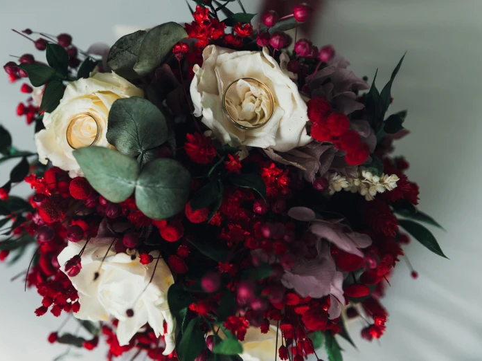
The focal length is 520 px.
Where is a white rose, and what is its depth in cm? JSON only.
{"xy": [248, 100], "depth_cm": 22.1}
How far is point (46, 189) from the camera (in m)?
0.241
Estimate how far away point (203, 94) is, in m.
0.214
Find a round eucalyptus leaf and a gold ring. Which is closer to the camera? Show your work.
Round eucalyptus leaf: pixel (109, 171), depth ≈ 19.6 cm
Gold ring: pixel (260, 86), depth ≈ 22.0 cm
Compare the depths: 19.6 < 22.0
Closer to the camera: round eucalyptus leaf
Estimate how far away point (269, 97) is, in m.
0.219
